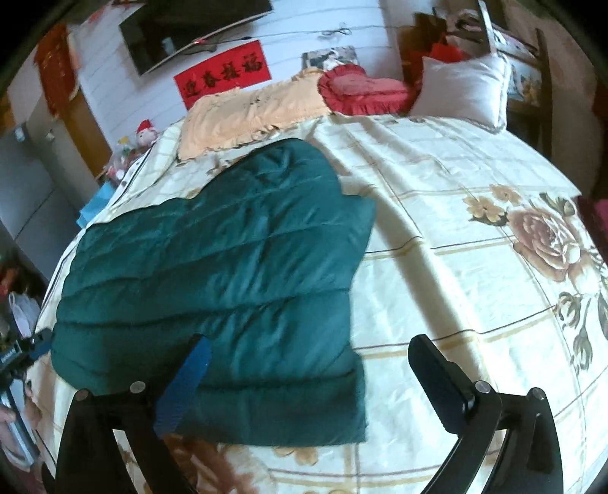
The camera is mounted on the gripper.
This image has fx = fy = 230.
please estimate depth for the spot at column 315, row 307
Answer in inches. around 5.0 inches
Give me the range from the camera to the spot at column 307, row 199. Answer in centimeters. around 16.2 centimeters
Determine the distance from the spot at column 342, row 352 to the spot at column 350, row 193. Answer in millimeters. around 213 millimeters
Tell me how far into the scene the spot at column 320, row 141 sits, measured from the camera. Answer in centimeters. around 41.3 centimeters
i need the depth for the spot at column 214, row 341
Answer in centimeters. around 12.6 centimeters
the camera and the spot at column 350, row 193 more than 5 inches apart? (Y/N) Y
